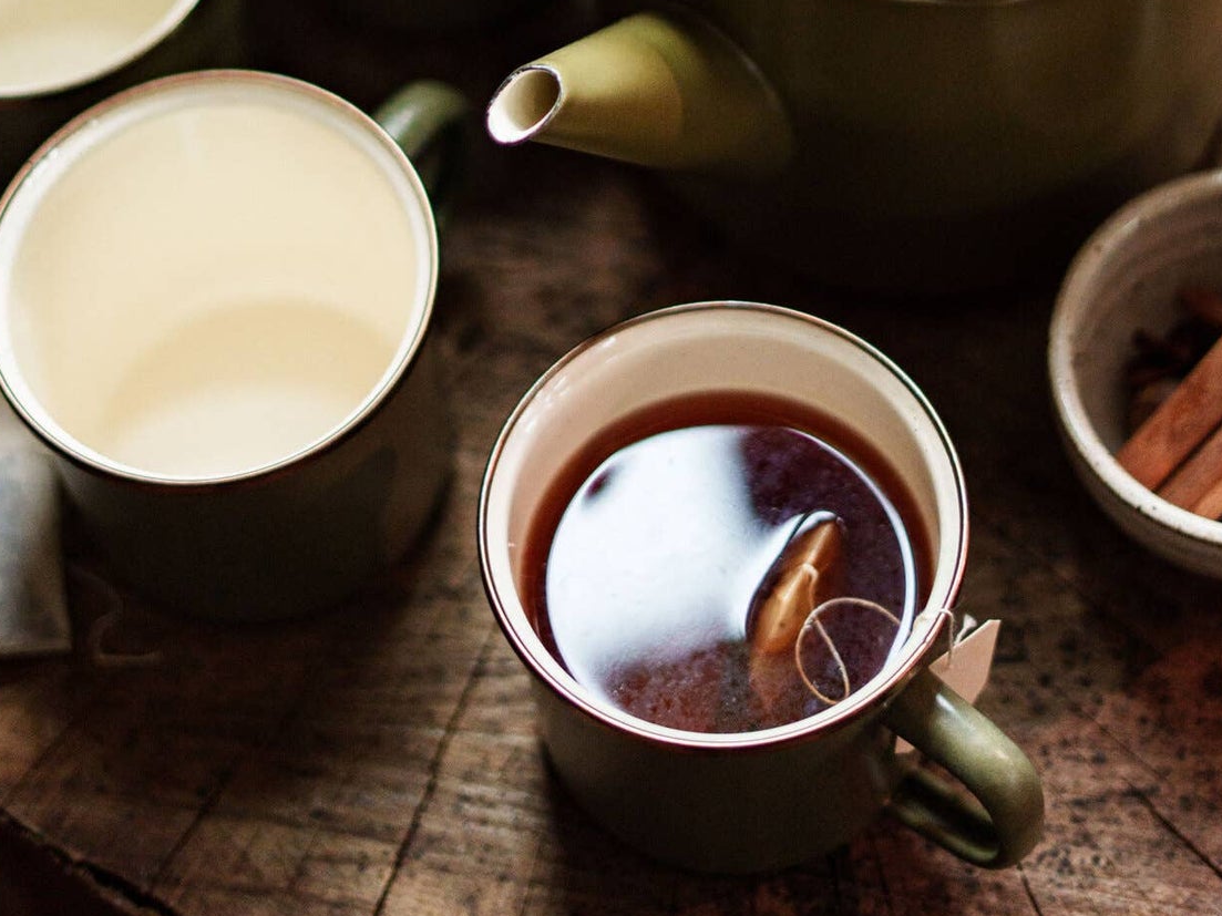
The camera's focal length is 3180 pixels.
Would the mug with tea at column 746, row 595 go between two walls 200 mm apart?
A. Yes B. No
A.
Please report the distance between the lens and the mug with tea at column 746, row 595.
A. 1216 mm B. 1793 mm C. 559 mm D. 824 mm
C.
